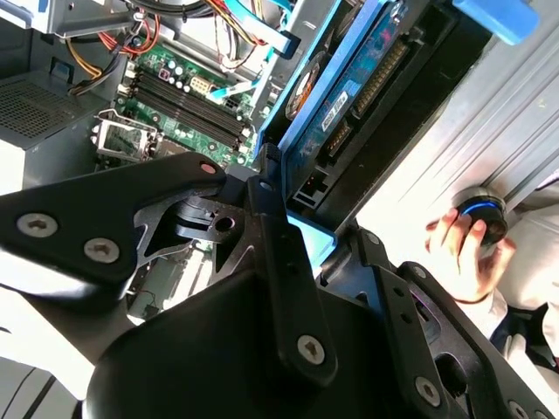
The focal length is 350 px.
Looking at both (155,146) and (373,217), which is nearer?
(155,146)

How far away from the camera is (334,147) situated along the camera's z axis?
0.12 m

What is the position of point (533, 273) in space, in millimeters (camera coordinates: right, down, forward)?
(471, 122, 631)

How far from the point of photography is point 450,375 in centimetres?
9.5

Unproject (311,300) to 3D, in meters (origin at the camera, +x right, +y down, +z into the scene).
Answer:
(0.007, 0.020, 0.076)

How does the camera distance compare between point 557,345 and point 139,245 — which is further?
point 557,345

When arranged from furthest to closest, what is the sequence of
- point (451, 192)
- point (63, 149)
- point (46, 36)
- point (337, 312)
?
1. point (451, 192)
2. point (46, 36)
3. point (63, 149)
4. point (337, 312)

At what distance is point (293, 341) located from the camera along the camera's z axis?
0.210 ft

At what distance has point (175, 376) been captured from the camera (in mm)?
56

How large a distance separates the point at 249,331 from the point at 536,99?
457 millimetres

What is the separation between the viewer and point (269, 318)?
6.8 cm

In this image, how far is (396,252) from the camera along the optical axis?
1.686ft

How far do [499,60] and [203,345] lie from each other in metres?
0.43

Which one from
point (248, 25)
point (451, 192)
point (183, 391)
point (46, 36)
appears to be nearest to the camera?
point (183, 391)

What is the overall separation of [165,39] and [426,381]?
0.40 metres

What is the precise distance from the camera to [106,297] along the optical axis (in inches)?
2.53

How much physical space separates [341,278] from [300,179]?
38 mm

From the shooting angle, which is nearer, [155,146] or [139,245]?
[139,245]

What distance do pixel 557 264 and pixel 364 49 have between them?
2.280ft

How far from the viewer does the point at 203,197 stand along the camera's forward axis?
4.07 inches

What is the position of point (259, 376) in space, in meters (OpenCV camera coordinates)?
(-0.003, 0.031, 0.063)

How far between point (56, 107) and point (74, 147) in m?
0.04

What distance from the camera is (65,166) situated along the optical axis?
37.5 centimetres
